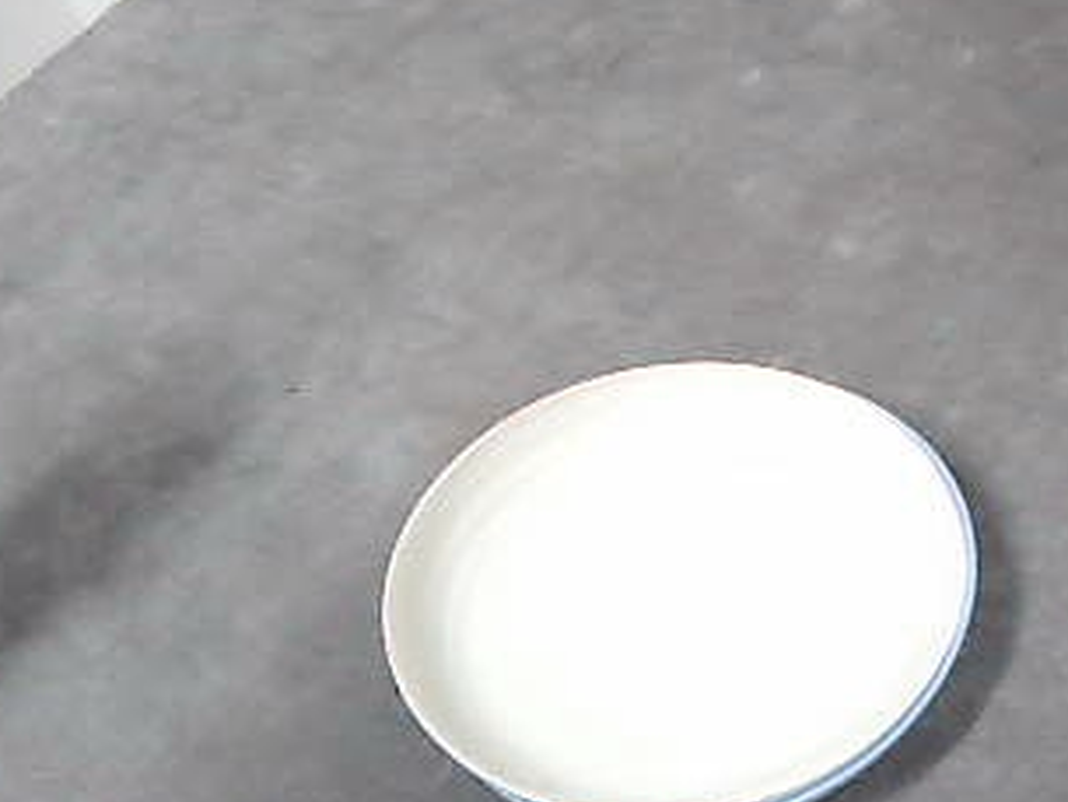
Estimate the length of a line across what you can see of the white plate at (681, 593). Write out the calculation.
Physical size ≈ 20.9 cm
Edge pixels: (383, 600), (971, 600)
Apparent size = 971 - 383 = 588 px
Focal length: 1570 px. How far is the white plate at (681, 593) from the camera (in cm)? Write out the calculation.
Depth = focal length * physical size / apparent size = 1570 * 20.9 / 588 = 55.8 cm
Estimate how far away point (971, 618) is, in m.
0.537
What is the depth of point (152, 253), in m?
0.761
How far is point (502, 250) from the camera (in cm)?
71.1
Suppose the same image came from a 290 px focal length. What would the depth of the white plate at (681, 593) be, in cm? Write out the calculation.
Depth = focal length * physical size / apparent size = 290 * 20.9 / 588 = 10.3 cm
